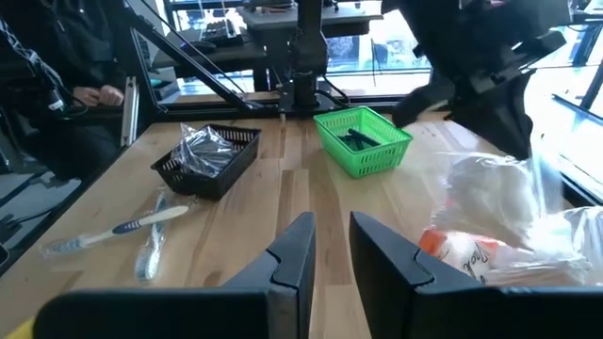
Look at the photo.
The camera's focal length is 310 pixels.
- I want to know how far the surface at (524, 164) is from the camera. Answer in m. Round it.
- About 0.27m from the camera.
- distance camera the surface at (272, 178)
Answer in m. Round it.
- Somewhere near 0.49m.
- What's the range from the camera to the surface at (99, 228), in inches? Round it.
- The depth is 16in.
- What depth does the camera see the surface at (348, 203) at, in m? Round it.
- Maybe 0.43m.
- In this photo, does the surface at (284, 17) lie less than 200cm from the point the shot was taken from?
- Yes
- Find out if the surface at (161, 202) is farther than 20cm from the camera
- Yes
